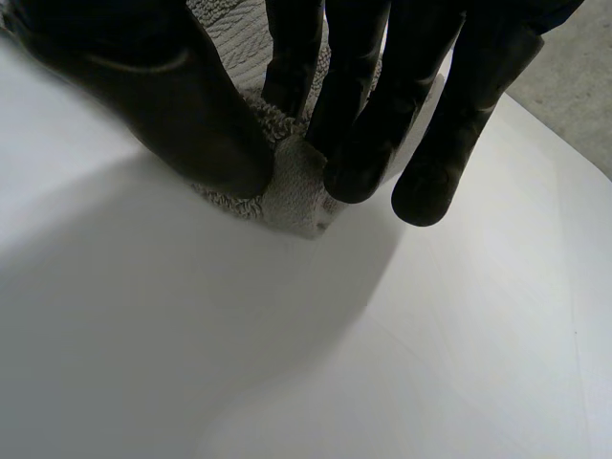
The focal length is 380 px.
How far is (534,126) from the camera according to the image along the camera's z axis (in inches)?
19.62

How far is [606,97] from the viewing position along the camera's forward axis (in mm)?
497

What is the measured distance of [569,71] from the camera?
1.652 feet

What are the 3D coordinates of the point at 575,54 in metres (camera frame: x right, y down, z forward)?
(0.360, -0.226, 0.493)

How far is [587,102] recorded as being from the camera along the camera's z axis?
51.0 centimetres

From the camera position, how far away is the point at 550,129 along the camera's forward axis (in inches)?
21.36

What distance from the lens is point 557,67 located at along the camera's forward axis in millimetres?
507

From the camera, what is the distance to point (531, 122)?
50.2 centimetres

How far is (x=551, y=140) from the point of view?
49.7cm

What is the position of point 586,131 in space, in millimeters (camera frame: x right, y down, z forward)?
(400, -134, 525)

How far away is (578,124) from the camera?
0.526 m
